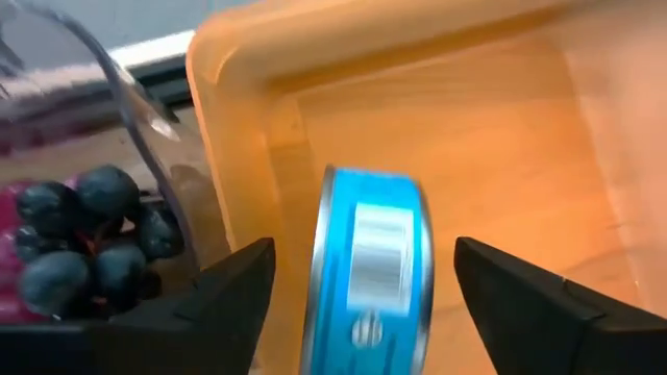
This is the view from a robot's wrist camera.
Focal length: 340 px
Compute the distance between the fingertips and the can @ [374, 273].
The can @ [374, 273] is located 0.022 metres from the end effector's fingertips.
